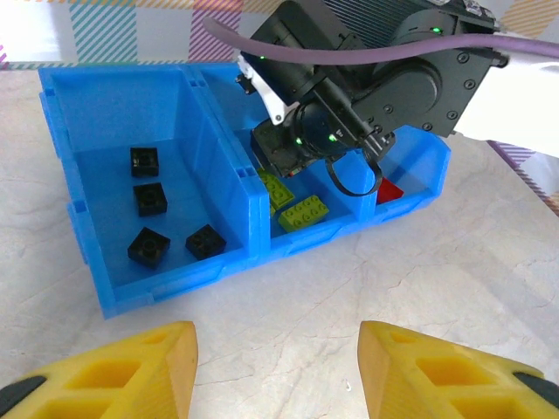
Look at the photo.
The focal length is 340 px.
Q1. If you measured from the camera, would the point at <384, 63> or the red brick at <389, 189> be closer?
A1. The point at <384, 63> is nearer.

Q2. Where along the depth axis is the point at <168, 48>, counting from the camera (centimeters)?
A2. It's 56.8 cm away.

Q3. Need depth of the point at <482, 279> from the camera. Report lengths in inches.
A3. That's 20.0 in.

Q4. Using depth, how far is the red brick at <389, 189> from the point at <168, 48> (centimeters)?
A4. Approximately 42.7 cm.

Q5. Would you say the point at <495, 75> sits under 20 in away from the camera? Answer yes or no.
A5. yes

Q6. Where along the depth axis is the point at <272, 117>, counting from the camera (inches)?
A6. 14.3 in or so.

